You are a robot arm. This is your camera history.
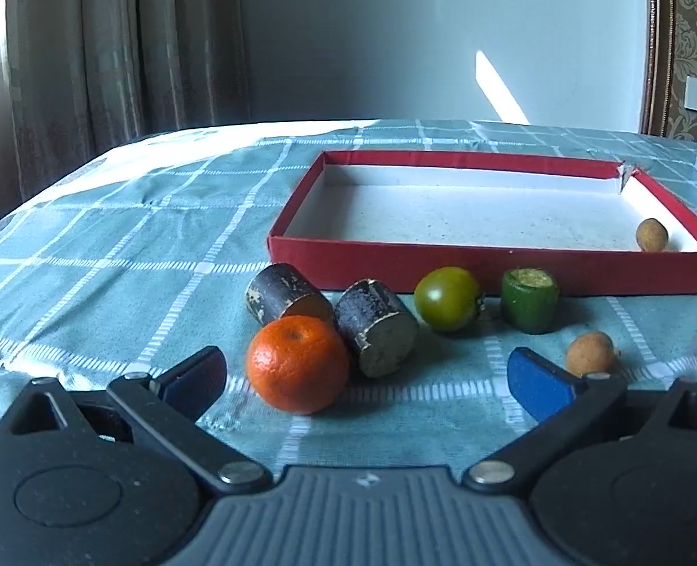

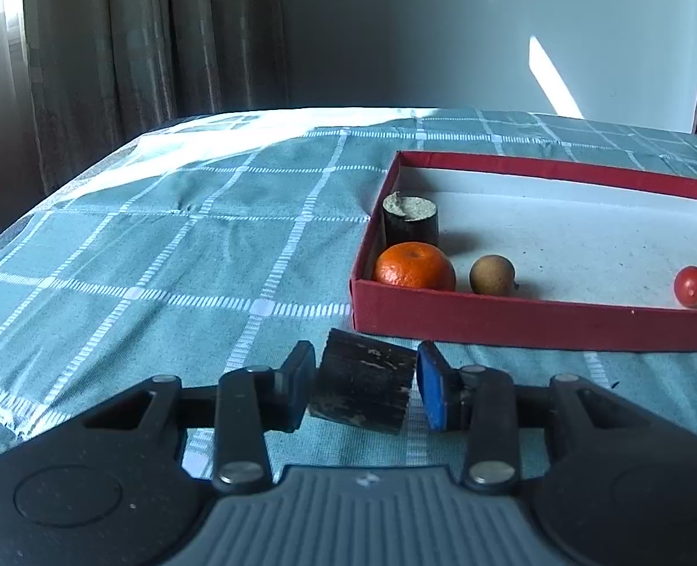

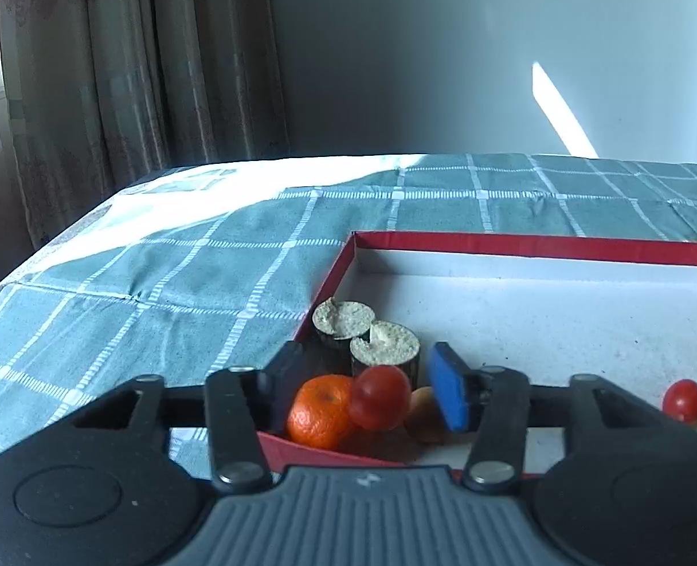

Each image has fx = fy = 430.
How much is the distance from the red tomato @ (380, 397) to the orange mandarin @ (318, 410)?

2.7cm.

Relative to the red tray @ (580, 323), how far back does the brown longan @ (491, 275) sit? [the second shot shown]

3.6cm.

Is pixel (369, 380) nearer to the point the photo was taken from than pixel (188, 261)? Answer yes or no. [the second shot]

Yes.

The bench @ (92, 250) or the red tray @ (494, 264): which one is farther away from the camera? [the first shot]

The bench.

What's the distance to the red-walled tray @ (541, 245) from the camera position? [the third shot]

28.5cm.

